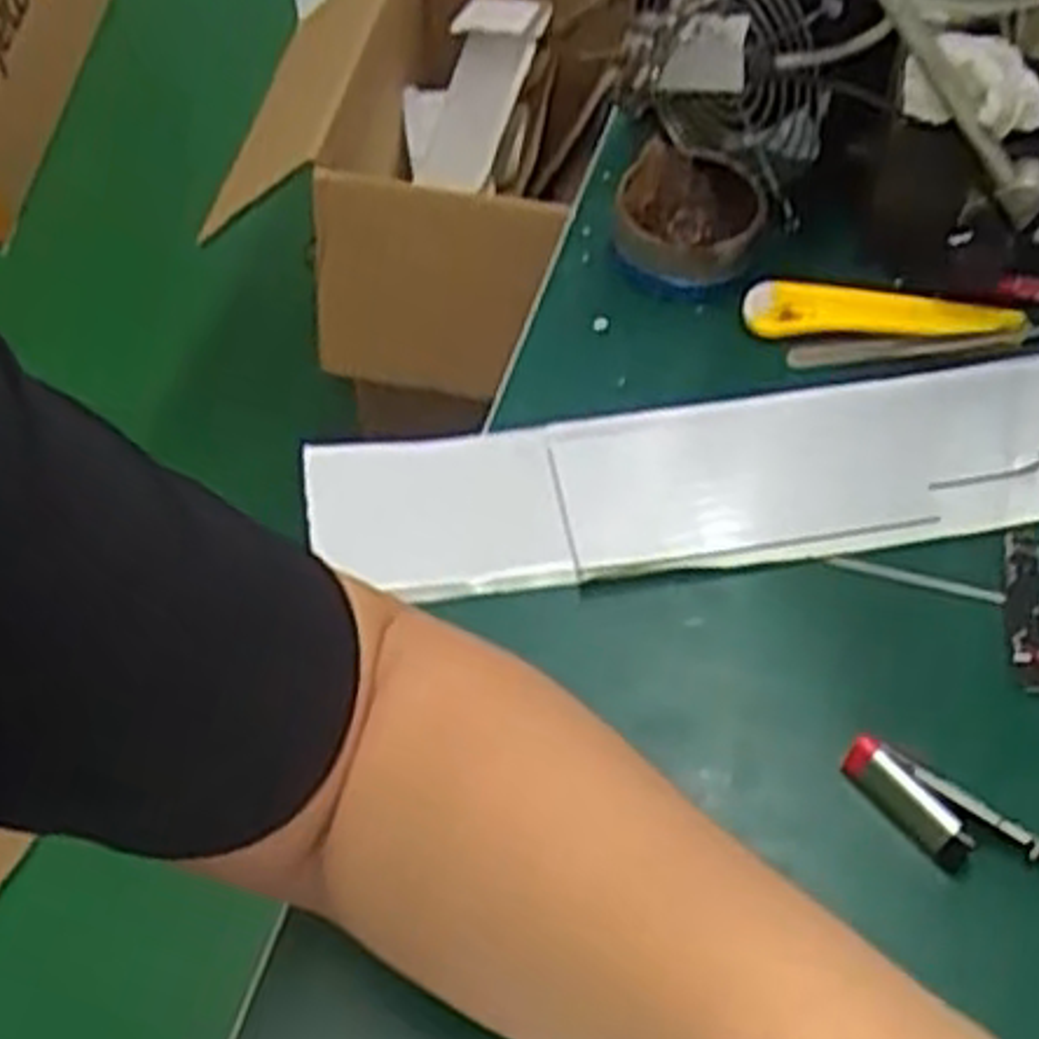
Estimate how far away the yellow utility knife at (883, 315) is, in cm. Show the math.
Edges: (740, 310), (1021, 311)
Real size across the line of sight ≈ 12.2 cm
Apparent size = √((1021 − 740)² + (311 − 310)²) = 281 px
Focal length ≈ 1300 px
Distance from the camera = focal length × real size ÷ apparent size = 1300 × 12.2 ÷ 281 = 56.4 cm
